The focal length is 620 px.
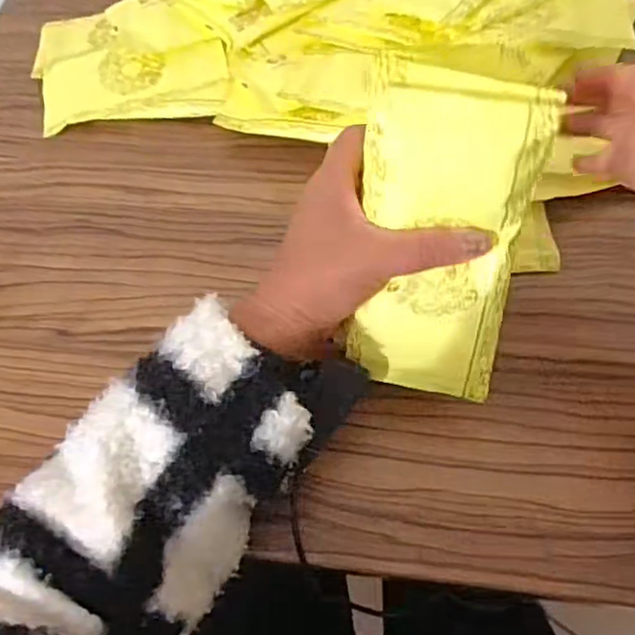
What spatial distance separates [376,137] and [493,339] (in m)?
0.13

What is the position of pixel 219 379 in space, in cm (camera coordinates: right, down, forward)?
(-5.0, 3.2, 31.8)

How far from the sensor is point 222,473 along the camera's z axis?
315 millimetres

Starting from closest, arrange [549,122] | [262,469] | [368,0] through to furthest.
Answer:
[549,122]
[262,469]
[368,0]

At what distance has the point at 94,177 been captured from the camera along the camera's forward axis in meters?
0.53

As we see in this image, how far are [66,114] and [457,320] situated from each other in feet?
1.38

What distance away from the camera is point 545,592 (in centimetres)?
35.4

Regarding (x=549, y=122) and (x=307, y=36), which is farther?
(x=307, y=36)

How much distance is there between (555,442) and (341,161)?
0.720 feet

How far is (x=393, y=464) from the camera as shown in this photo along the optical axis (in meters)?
0.39

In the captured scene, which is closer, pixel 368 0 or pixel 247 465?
pixel 247 465

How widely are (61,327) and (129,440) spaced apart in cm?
18.6

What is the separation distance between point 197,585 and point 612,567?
231 millimetres

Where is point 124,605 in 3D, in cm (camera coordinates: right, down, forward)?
(-9.5, 14.1, 30.4)

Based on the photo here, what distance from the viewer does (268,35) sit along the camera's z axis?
552 millimetres

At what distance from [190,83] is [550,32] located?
0.31m

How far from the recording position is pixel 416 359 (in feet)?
1.20

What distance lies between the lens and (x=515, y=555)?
0.36 meters

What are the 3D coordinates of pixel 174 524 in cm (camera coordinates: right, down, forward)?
(-7.2, 10.5, 31.3)

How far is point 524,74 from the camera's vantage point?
334 millimetres

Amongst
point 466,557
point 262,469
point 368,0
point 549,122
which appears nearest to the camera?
point 549,122

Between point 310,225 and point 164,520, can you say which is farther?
point 310,225

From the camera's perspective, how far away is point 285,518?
14.69 inches
